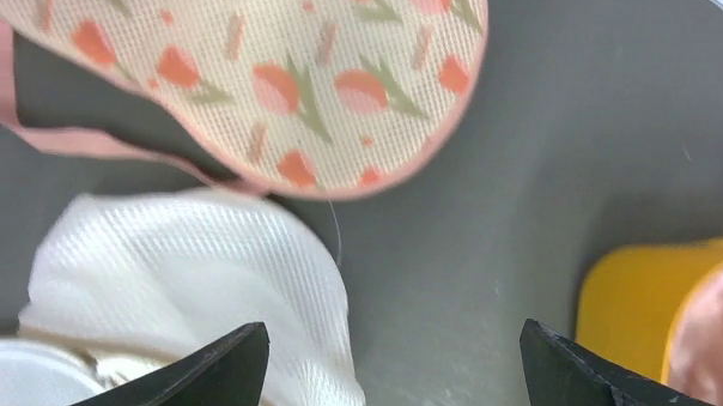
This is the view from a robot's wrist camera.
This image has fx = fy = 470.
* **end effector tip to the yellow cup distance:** 7.3 inches
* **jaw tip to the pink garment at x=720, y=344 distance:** 9.9 inches
